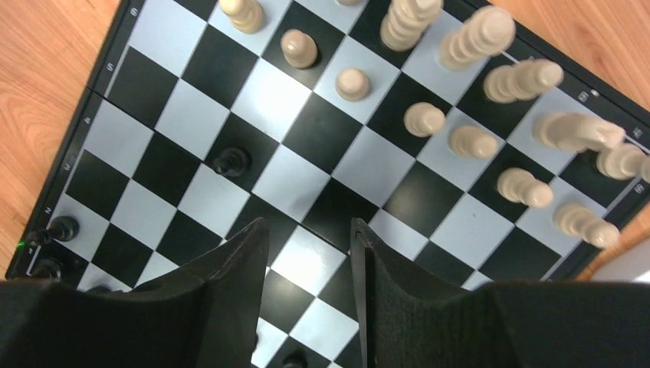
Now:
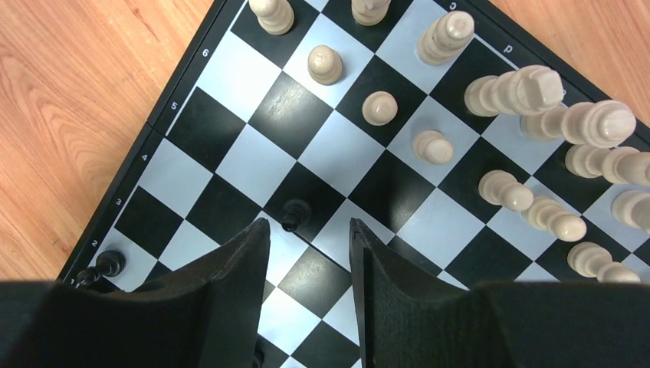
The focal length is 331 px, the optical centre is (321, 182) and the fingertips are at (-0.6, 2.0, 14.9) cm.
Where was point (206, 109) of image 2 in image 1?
[142, 69]
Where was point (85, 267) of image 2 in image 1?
[37, 231]
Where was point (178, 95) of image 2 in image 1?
[113, 56]
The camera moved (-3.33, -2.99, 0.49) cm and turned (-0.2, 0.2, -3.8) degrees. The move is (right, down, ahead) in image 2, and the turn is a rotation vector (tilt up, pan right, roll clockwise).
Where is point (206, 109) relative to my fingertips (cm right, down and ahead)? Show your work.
In image 1: (142, 69)
Lens distortion: small
Without the rotation = (142, 69) rotated by (0.2, -0.2, 3.8) degrees = (148, 56)
Shift in x = 148 - 206 = -58 px
Pixels from centre = 148 - 321 = -173 px
Depth = (focal length * move right - pixels from centre * move ahead) / shift = (331 * (-3.33) - (-173) * 0.49) / (-58) = (-1102.23 - (-84.77)) / (-58) = -1017.46 / (-58) = 17.5 cm
Right of the camera = (x - centre x) * depth / focal length = (206 - 321) * 17.5 / 331 = -6.1 cm
Down from the camera = (y - centre y) * depth / focal length = (109 - 182) * 17.5 / 331 = -3.9 cm
Offset = (right, down, depth) - fingertips = (-6.1, -3.9, 17.5) - (-0.6, 2.0, 14.9) = (-5.5, -5.9, 2.6) cm
Would the fingertips close on that exact spot? no
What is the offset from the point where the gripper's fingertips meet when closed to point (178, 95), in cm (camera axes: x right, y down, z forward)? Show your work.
In image 1: (113, 56)
Lens distortion: small
Without the rotation = (113, 56) rotated by (0.2, -0.2, 3.8) degrees = (120, 41)
Shift in x = 120 - 178 = -58 px
Pixels from centre = 120 - 321 = -201 px
Depth = (focal length * move right - pixels from centre * move ahead) / shift = (331 * (-3.33) - (-201) * 0.49) / (-58) = (-1102.23 - (-98.49)) / (-58) = -1003.74 / (-58) = 17.3 cm
Right of the camera = (x - centre x) * depth / focal length = (178 - 321) * 17.3 / 331 = -7.5 cm
Down from the camera = (y - centre y) * depth / focal length = (95 - 182) * 17.3 / 331 = -4.5 cm
Offset = (right, down, depth) - fingertips = (-7.5, -4.5, 17.3) - (-0.6, 2.0, 14.9) = (-6.9, -6.5, 2.4) cm
Would the fingertips close on that exact spot? no
